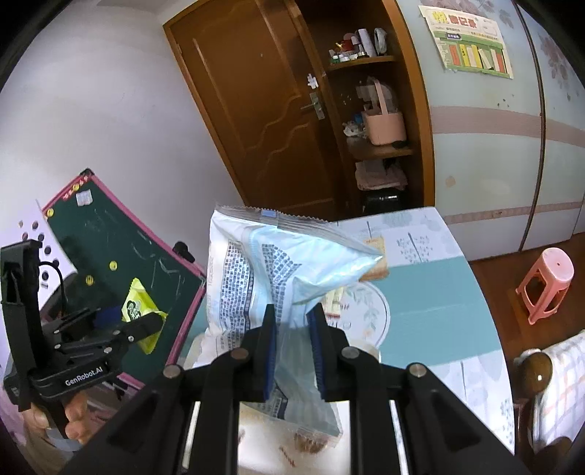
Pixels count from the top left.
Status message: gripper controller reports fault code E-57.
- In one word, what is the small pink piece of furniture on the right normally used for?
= Sitting
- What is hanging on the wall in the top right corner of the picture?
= It is a calendar.
- Give the depth of point [177, 221] relative to the camera. In centimeters, please.
= 113.1
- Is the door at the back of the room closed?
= Yes, the brown door is closed.
- distance from camera to point [287, 236], in centimeters?
= 11.3
- Estimate how far from the lens point [434, 304] is. In centimeters, please.
= 34.8
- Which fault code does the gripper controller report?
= The gripper controller reports fault code E-57.
- Measure how much further back point [242, 111] is relative to the big pale blue bag at [266, 278]. In centimeters, please.
= 118.7
